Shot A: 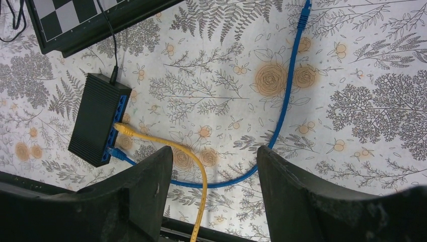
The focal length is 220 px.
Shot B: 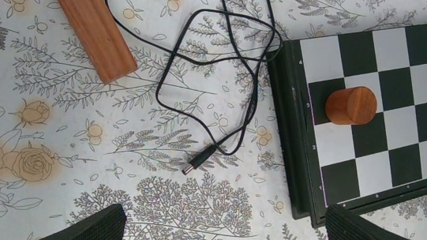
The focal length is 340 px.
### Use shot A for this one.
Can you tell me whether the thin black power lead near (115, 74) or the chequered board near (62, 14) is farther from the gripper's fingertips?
The chequered board.

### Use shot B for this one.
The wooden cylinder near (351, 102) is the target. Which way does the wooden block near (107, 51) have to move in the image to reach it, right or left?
Right.

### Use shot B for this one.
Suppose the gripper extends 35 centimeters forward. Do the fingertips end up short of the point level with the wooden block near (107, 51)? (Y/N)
N.

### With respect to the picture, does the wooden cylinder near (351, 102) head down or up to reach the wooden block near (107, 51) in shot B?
Up.

